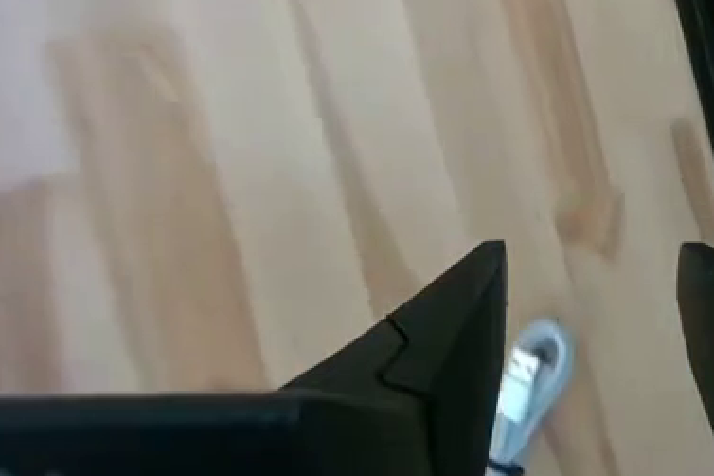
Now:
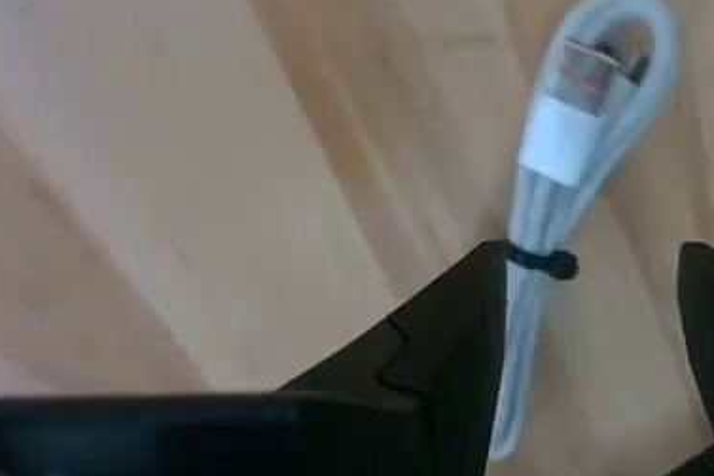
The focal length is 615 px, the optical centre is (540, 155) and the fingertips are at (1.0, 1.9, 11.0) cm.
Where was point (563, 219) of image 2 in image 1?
[517, 440]
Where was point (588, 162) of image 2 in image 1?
[528, 407]
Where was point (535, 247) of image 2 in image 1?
[501, 460]
